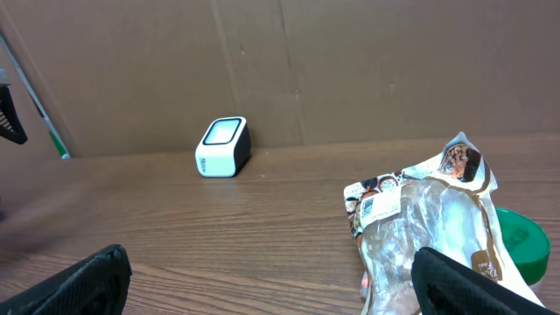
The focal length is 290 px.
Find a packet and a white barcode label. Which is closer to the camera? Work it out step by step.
Packet: at (421, 206), depth ≈ 23.7 cm
White barcode label: at (380, 205), depth ≈ 26.9 cm
Depths: 23.7 < 26.9
Answer: packet
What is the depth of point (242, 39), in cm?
58.7
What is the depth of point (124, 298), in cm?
9.4
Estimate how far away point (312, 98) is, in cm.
59.6
